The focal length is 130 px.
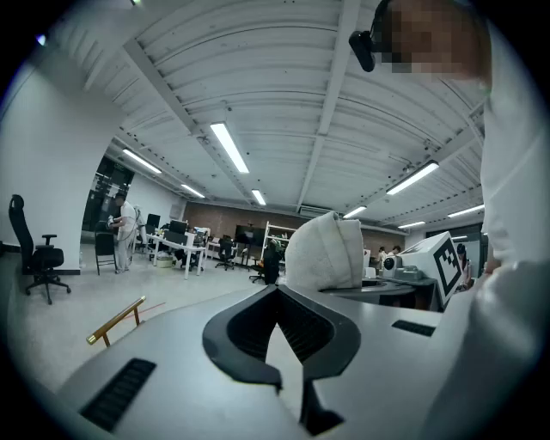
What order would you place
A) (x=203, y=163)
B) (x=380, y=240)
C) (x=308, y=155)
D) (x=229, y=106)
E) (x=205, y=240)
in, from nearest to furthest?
(x=229, y=106) → (x=308, y=155) → (x=203, y=163) → (x=205, y=240) → (x=380, y=240)

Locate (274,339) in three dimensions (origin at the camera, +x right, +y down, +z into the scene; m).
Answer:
(-0.004, 1.476, 1.313)

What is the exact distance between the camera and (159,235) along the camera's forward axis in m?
2.727

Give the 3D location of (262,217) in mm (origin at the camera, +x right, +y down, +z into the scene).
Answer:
(-451, -163, 4719)

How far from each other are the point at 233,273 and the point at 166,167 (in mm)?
3898

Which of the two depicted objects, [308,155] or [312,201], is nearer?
[308,155]

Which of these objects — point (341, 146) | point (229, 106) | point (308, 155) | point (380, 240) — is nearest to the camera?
point (229, 106)

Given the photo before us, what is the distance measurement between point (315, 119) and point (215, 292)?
3.436m

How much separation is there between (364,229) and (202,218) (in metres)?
6.292

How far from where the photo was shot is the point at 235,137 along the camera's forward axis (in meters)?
2.018

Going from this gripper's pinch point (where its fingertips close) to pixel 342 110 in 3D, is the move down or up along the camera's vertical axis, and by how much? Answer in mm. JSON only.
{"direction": "up", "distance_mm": 1437}

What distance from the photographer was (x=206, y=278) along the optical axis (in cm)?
298.8

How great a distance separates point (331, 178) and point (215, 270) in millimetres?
4255

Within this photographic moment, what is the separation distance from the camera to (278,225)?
4.689 meters

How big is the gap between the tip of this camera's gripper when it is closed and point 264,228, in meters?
4.603

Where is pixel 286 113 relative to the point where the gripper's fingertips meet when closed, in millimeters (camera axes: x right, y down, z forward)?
(150, -1513, 1333)

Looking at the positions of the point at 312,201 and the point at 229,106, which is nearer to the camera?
the point at 229,106

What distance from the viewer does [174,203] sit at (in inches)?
178.40

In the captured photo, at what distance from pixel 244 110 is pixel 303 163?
1481mm

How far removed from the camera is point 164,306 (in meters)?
1.341

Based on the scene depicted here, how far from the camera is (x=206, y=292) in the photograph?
2.224 meters

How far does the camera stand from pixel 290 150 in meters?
2.174

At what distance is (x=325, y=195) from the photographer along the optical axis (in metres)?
3.648

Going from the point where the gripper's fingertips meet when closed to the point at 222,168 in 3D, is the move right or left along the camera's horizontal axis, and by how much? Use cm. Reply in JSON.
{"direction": "left", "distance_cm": 125.5}

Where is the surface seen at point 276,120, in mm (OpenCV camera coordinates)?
(20, -1456, 1580)

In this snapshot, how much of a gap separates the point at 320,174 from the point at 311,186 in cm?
60.7

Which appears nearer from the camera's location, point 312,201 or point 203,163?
point 203,163
